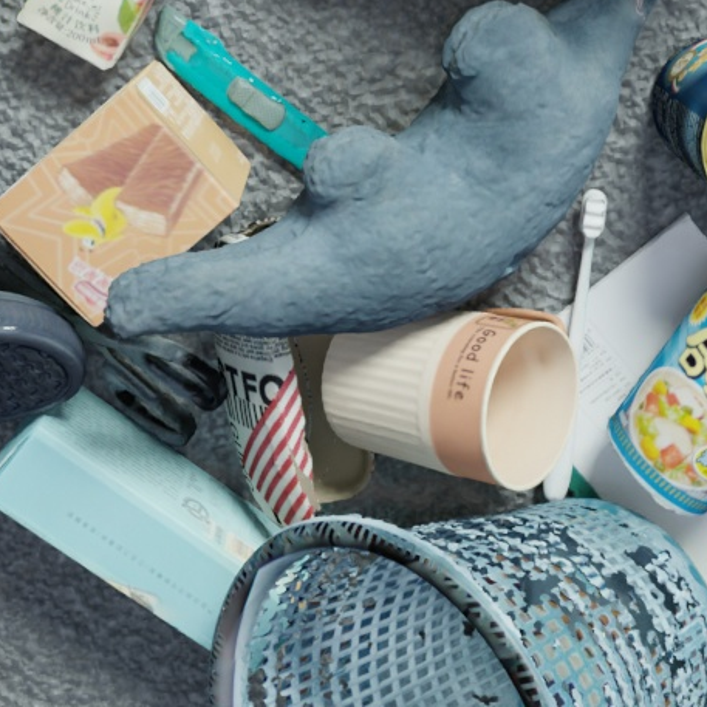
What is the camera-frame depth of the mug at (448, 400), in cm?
73.1
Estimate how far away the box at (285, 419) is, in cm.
75.5
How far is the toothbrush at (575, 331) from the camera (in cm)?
76.9
